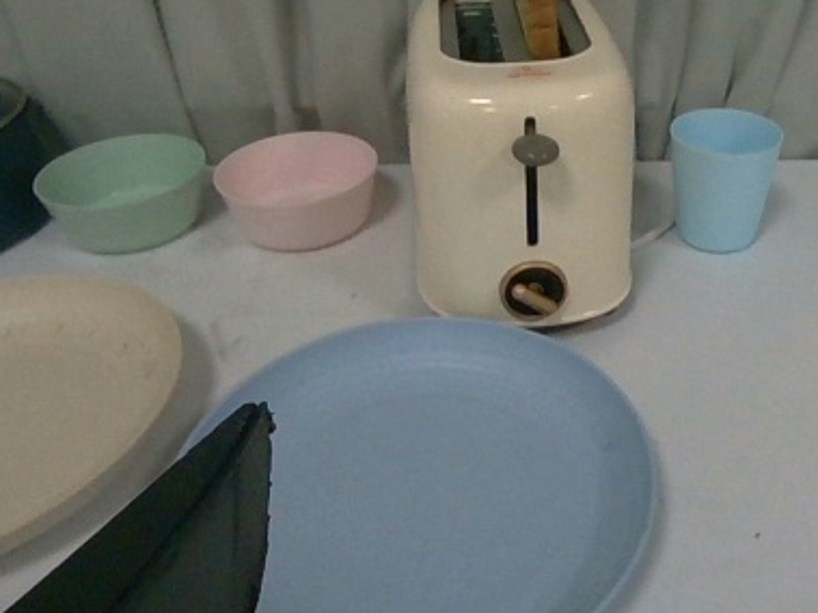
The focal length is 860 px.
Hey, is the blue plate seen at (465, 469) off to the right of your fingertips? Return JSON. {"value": false}
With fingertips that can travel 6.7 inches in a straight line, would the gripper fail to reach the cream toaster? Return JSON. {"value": true}
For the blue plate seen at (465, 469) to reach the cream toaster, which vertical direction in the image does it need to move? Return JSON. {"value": "up"}
